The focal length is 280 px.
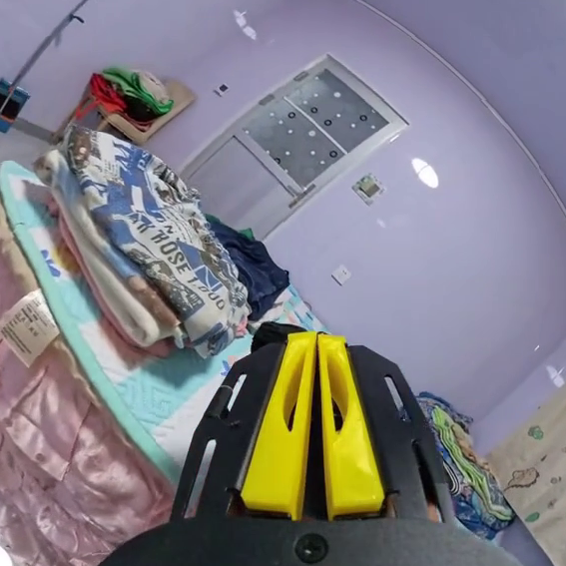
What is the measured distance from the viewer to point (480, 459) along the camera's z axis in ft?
4.025

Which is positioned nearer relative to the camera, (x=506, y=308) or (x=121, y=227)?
(x=121, y=227)

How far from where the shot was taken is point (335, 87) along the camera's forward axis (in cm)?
203.5

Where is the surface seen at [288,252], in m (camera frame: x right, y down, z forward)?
(0.041, -0.228, 2.066)

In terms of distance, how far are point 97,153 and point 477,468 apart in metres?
1.998

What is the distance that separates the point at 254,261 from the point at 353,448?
36.26 inches

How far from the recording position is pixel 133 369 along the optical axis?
309mm

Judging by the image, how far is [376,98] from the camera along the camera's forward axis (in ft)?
6.500

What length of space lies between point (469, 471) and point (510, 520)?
0.536m

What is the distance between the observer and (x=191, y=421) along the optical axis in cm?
32.1

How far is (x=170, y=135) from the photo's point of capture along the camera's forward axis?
2219 mm

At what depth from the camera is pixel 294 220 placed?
2.063 metres

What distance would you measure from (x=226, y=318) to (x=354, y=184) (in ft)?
6.288

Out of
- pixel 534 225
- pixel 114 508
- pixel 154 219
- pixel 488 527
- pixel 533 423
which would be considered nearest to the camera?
pixel 114 508

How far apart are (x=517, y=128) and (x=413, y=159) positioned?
108.0 cm

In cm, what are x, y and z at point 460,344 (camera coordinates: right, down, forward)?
(137.2, 44.1, 185.7)

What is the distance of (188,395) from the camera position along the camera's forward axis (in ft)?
1.149

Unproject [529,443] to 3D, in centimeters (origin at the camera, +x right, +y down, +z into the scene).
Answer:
(161.9, 99.9, 117.0)

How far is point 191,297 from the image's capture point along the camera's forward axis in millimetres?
322

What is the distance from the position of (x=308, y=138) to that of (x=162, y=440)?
2.243 m

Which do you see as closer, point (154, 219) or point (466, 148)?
point (154, 219)

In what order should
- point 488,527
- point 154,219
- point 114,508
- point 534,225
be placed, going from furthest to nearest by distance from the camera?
point 534,225 → point 488,527 → point 154,219 → point 114,508
